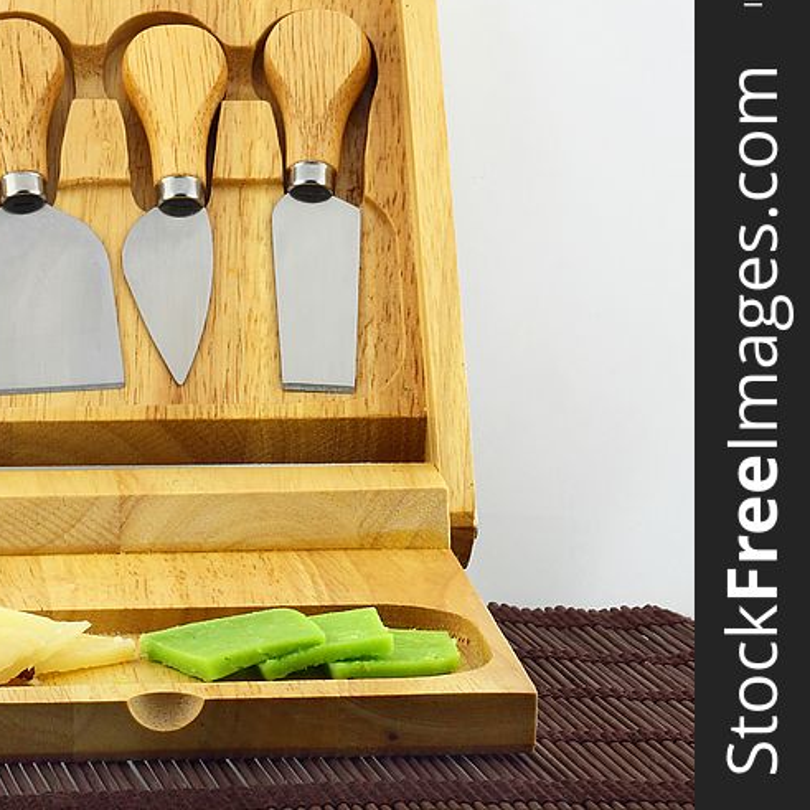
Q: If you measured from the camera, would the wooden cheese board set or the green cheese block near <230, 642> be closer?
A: green cheese block
